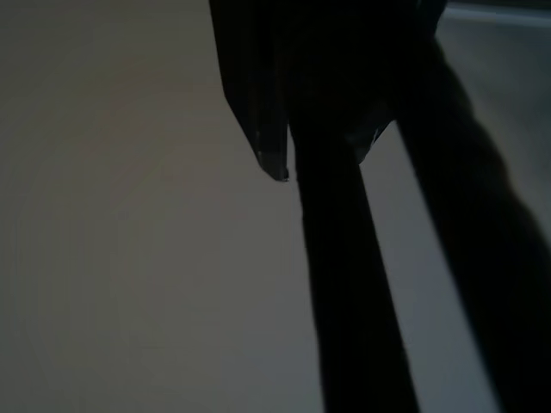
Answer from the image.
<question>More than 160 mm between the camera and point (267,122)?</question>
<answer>No.</answer>
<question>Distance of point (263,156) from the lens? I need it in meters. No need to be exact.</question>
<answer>Looks like 0.09 m.</answer>
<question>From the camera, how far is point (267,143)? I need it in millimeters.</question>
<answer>The depth is 82 mm.</answer>
